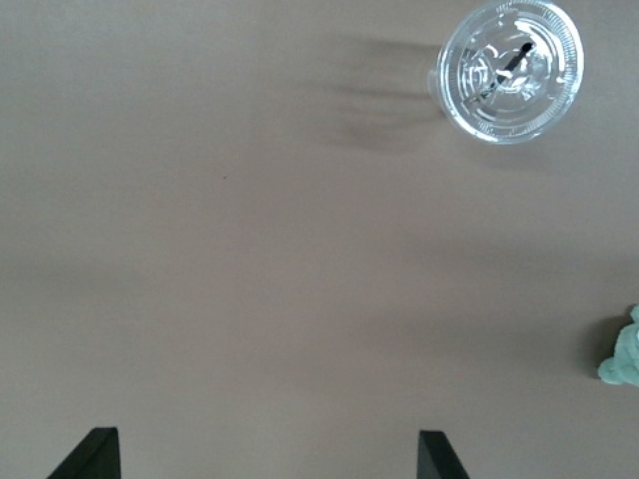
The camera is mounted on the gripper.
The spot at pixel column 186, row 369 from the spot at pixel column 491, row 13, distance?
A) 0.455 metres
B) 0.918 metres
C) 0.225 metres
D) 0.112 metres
A)
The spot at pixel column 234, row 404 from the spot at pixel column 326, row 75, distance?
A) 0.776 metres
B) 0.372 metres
B)
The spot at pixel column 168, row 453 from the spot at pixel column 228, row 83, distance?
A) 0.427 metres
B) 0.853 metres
A)
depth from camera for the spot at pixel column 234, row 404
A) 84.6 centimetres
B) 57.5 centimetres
B)
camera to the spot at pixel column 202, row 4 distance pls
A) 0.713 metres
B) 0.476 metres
B)
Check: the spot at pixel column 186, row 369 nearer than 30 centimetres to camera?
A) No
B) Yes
A)
